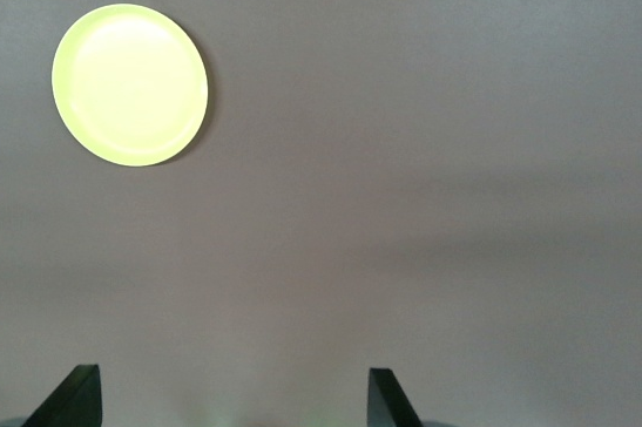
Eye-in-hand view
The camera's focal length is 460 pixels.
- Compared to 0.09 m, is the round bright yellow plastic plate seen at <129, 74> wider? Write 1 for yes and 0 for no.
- 1
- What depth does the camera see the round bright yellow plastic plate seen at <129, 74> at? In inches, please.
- 21.2 in
